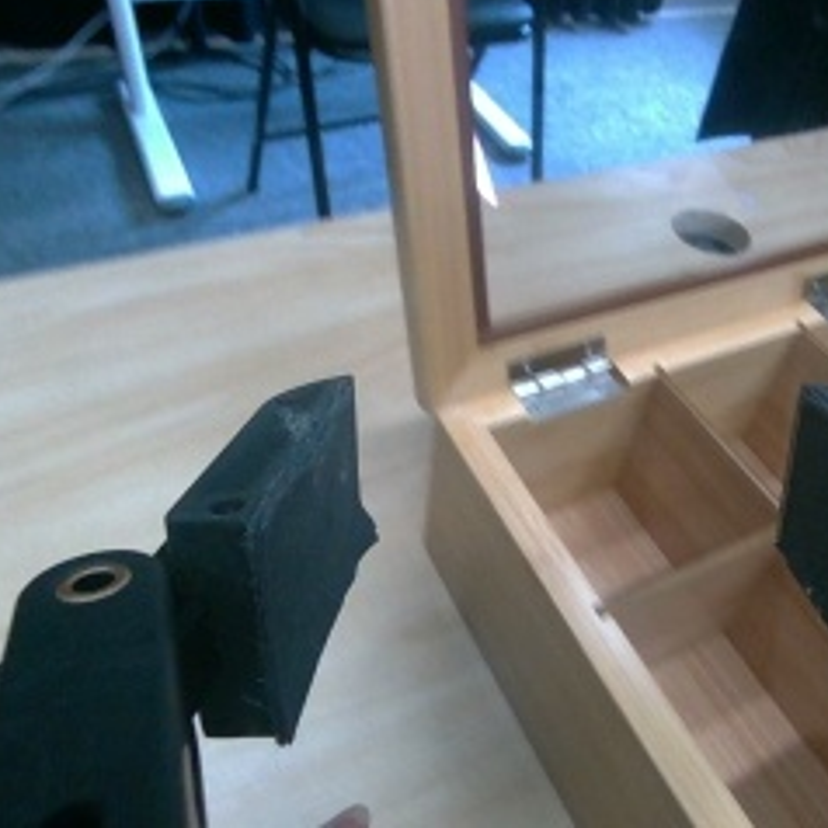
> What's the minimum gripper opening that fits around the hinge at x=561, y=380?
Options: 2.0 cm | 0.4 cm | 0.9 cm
2.0 cm
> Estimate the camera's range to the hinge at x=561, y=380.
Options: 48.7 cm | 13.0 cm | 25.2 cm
25.2 cm
